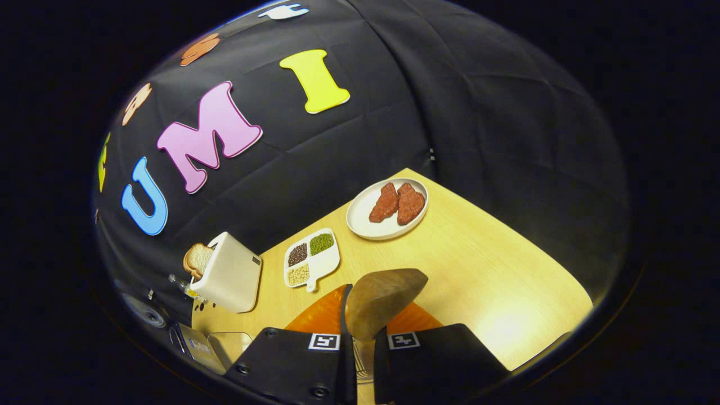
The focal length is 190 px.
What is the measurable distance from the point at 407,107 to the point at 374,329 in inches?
30.30

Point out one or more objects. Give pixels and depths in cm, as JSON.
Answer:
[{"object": "spoon", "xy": [379, 301], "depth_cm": 7.0}]

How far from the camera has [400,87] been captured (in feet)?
1.822

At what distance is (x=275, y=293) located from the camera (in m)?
0.351

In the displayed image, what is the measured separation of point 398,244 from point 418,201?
0.111 meters

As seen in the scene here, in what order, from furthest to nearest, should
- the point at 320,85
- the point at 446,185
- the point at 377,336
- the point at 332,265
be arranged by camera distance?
the point at 446,185 → the point at 320,85 → the point at 332,265 → the point at 377,336

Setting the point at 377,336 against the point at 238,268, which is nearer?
the point at 377,336

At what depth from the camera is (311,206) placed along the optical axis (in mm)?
622

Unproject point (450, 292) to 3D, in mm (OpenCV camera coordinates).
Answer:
(131, 143, 215)

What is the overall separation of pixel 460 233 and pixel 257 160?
0.585m

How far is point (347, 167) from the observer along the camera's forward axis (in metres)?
0.618

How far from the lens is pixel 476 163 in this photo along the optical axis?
604 millimetres

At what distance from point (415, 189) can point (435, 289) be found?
0.260 m

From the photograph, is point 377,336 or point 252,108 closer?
point 377,336

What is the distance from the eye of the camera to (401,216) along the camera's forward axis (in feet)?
1.173

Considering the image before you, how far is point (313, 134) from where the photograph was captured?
0.524 m

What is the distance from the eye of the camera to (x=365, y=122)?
57.1 cm

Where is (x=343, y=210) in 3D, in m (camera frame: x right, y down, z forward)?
(-0.050, 0.011, 0.503)
